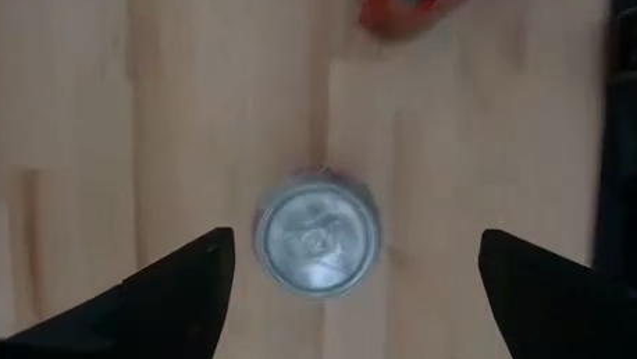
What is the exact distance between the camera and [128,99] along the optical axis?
1.036 ft

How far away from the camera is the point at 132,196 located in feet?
1.064

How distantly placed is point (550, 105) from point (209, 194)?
25.2 centimetres

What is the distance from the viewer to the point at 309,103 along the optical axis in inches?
12.49

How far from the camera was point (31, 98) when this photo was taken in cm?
31.5

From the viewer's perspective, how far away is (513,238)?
3.89 inches

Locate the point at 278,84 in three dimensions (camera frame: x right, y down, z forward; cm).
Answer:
(-2.8, -6.7, 31.6)

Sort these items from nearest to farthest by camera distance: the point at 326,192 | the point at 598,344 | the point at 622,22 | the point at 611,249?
the point at 598,344
the point at 326,192
the point at 622,22
the point at 611,249

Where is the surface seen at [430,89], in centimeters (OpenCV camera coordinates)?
(7.9, -6.3, 31.6)

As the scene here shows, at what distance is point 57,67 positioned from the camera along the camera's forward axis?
313 mm

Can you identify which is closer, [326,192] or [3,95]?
[326,192]

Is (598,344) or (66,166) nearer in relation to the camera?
(598,344)

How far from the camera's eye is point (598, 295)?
7.1 centimetres

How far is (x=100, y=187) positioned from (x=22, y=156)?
5.9cm

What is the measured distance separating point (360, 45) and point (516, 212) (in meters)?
0.165

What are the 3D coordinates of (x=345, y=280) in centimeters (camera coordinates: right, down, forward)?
(1.2, 4.6, 20.6)

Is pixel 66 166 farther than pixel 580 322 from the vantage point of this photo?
Yes

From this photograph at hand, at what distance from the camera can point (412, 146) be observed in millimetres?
321

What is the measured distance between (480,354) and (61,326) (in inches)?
13.42

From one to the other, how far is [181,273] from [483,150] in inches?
11.18

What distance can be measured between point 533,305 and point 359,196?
125 mm

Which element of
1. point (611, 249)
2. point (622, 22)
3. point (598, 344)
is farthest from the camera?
point (611, 249)

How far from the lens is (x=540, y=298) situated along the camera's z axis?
0.271ft
